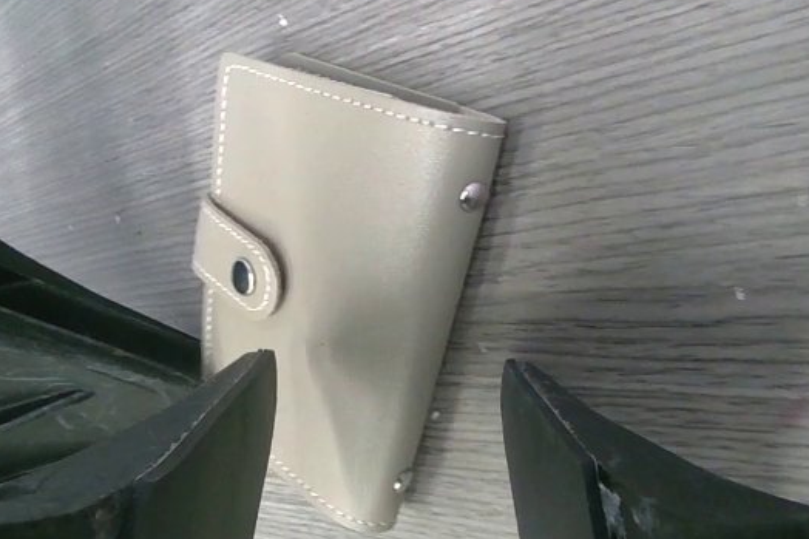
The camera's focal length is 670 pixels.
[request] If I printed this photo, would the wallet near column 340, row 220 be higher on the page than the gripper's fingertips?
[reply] Yes.
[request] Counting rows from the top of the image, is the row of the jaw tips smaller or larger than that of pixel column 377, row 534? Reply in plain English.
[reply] The row number is smaller for the jaw tips.
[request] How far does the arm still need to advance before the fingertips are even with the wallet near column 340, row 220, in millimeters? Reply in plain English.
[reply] In the pointing direction, the distance still to close between the jaws and the wallet near column 340, row 220 is 29 millimeters.
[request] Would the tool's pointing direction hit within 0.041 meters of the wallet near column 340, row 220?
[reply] yes
